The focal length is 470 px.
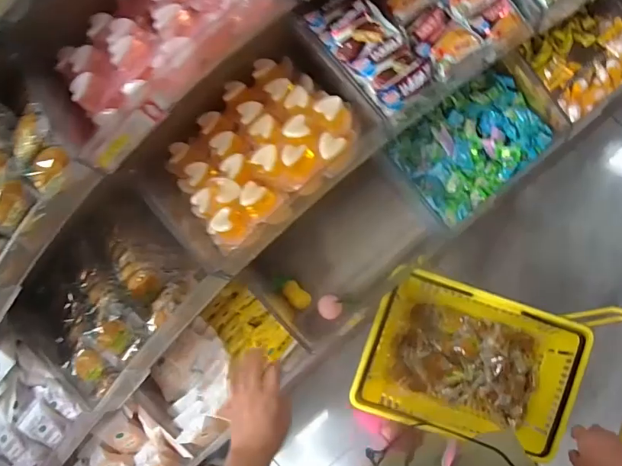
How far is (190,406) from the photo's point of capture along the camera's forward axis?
77.5 cm

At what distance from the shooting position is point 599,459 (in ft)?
1.432

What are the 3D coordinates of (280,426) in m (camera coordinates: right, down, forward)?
(-0.047, 0.243, 0.567)

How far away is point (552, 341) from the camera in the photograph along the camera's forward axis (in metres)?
0.898

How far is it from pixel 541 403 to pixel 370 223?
0.518 m

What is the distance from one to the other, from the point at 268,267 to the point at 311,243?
0.353 feet

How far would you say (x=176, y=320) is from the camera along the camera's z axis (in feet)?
2.100

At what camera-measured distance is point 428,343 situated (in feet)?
3.241

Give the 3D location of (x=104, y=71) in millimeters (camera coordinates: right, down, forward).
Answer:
(-260, -198, 513)

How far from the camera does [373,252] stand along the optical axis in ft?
2.809

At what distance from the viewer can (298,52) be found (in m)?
0.692

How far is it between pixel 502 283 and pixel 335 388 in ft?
2.086

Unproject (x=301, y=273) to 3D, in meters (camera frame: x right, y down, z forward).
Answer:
(-0.019, 0.078, 0.916)

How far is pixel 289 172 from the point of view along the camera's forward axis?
636 mm

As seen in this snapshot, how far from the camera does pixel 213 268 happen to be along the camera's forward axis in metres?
0.628
